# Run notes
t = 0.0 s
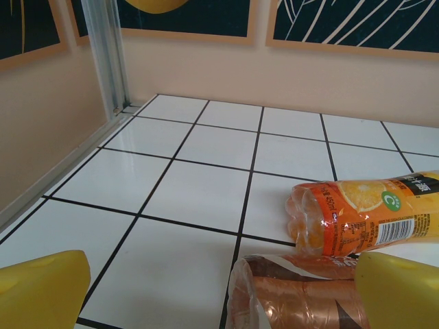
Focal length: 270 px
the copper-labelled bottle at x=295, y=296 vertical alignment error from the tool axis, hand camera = Down by 4.7 centimetres.
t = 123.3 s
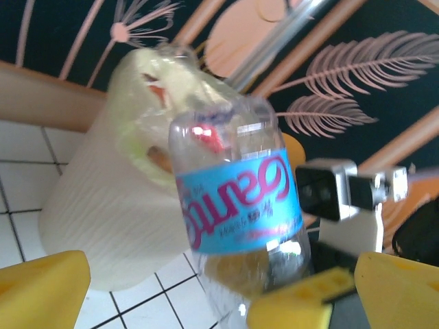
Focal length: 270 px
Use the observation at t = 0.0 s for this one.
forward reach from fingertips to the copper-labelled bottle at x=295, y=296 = 2.4 centimetres.
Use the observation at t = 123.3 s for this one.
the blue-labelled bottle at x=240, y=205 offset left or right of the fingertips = Right by 1.0 centimetres.
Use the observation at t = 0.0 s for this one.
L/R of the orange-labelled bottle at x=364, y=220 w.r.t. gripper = Right.
